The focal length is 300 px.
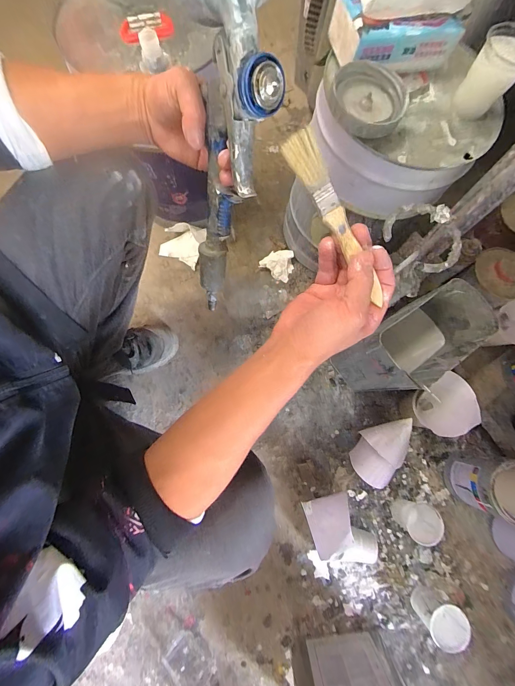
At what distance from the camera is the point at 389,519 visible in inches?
24.21

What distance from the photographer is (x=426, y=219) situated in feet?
1.600

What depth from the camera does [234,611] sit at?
581mm

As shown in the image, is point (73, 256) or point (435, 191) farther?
point (435, 191)

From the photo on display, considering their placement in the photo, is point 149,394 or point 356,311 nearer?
point 356,311

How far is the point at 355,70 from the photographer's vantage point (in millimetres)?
395

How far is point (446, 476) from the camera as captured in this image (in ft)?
2.036

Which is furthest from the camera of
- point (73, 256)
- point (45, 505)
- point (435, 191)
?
point (435, 191)

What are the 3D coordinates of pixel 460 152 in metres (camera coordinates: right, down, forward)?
(0.284, -0.267, 0.418)

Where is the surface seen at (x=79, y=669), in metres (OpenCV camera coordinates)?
(-0.114, 0.210, 0.191)

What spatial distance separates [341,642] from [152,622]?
35.5cm

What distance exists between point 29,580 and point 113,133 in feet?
1.277

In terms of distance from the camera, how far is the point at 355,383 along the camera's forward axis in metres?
0.597

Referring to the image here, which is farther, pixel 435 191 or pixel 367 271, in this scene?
pixel 435 191

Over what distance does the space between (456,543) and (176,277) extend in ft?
2.728

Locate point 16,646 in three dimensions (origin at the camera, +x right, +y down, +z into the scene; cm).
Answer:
(-12.5, 15.8, 15.5)

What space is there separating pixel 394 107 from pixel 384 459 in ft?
1.823

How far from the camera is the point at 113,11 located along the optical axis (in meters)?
0.460

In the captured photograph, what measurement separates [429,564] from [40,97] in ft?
3.016

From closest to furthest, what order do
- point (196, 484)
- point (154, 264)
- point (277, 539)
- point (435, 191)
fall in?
1. point (196, 484)
2. point (435, 191)
3. point (277, 539)
4. point (154, 264)

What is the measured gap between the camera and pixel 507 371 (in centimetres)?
63.1

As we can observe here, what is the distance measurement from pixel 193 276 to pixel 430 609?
31.70 inches

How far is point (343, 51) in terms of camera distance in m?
0.407
